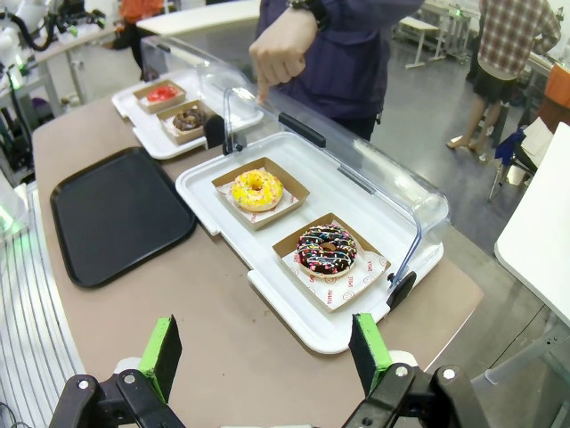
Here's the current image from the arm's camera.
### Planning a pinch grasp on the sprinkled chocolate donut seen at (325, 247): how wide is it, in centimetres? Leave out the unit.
9.0

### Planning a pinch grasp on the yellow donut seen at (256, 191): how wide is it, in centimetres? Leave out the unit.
9.1

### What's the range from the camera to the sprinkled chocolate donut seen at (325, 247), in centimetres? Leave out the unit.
50.2

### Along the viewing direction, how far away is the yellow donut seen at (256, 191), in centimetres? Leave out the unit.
58.0

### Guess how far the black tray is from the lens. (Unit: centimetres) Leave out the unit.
58.6

